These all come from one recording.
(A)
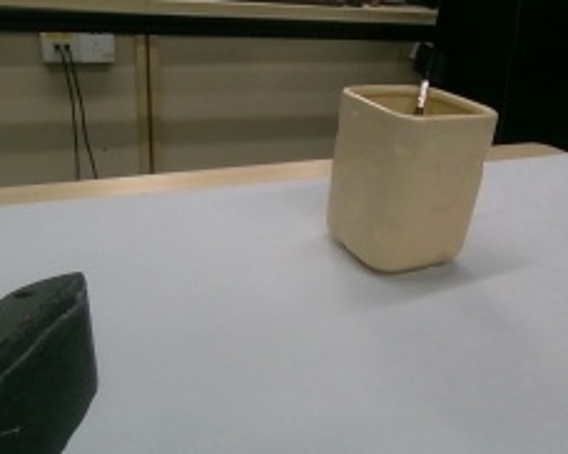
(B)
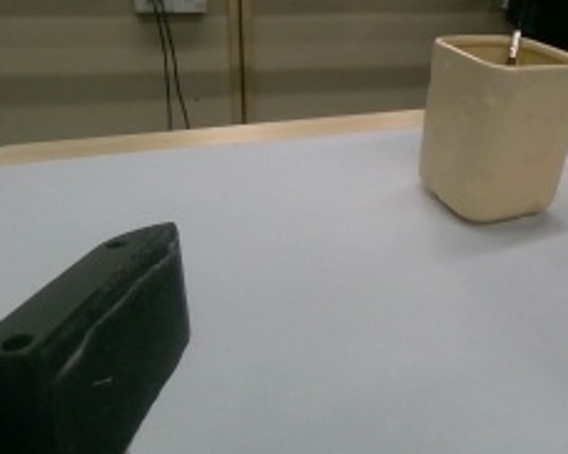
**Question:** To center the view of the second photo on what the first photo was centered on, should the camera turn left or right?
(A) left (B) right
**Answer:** B

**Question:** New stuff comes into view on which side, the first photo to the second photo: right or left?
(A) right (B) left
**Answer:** B

